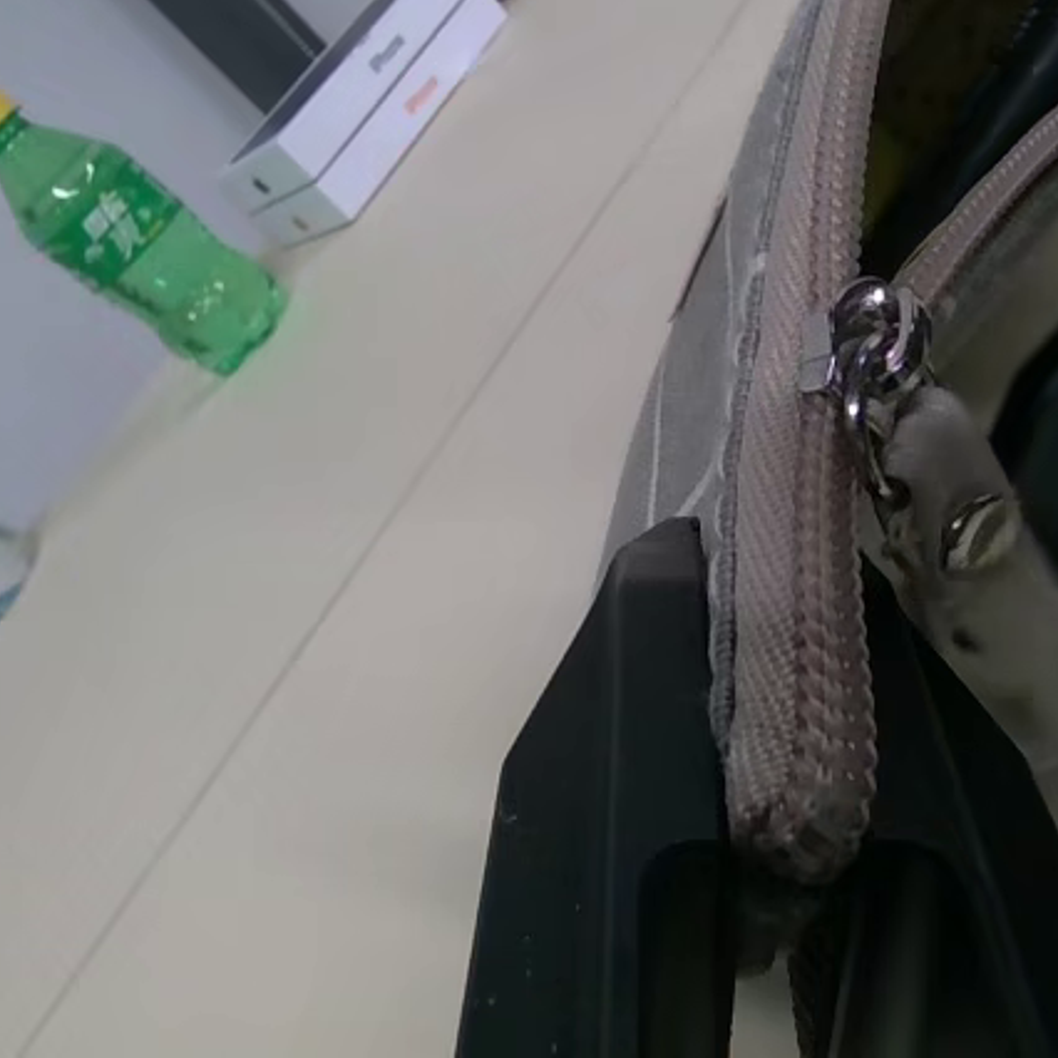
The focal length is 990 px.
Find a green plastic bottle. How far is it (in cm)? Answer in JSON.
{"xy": [85, 202], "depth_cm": 43.6}
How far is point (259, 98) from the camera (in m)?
0.873
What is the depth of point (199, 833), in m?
0.246
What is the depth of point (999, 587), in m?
0.082
